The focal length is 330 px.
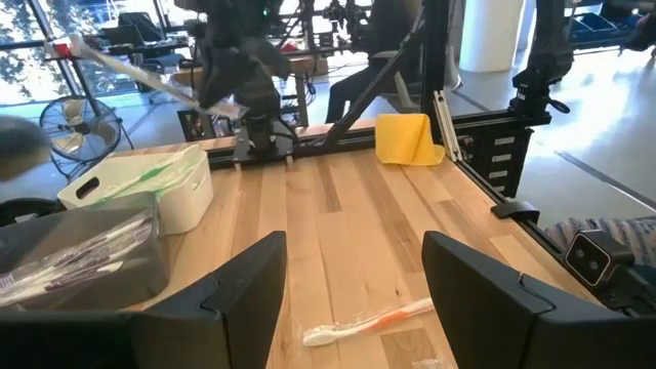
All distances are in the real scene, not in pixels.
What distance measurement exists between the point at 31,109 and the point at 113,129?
1695 mm

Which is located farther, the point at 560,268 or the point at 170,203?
the point at 170,203

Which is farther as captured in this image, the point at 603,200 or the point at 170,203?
the point at 603,200

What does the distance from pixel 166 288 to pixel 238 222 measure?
0.474 feet

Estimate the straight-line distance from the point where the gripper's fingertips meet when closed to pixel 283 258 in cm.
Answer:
2.8

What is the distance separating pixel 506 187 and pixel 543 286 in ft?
2.698

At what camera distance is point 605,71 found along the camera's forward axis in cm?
401.2

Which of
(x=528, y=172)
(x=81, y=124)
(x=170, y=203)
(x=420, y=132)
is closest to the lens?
(x=170, y=203)

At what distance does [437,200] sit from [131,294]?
438 mm

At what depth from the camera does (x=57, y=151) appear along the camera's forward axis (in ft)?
8.706

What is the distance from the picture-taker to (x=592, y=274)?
0.342 metres

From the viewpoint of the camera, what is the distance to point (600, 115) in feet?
9.724

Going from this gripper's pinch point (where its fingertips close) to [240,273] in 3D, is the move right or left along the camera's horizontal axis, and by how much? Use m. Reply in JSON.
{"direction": "left", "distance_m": 0.030}

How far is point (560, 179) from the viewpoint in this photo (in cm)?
212.3

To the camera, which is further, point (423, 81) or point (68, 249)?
point (423, 81)

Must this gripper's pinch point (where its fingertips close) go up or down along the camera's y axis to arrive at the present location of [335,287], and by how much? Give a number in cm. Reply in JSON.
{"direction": "down", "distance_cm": 9.8}

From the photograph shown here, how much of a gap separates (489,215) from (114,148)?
320.9 cm

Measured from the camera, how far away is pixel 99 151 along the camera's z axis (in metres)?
2.780

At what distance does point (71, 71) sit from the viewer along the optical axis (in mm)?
3613

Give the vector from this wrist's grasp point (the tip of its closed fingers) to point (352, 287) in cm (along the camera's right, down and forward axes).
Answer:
(1.5, 9.8, 27.8)

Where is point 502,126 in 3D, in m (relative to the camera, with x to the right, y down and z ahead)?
(0.382, -0.135, 0.730)

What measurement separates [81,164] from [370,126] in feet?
9.657

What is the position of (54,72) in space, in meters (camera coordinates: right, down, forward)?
(-3.054, -1.280, 3.640)

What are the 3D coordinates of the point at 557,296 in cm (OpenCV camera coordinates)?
(4.5, 2.1, 6.4)

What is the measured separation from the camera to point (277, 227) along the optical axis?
1.654 ft

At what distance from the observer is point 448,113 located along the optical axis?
0.659 metres

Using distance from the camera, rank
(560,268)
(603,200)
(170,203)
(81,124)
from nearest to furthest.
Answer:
(560,268), (170,203), (603,200), (81,124)
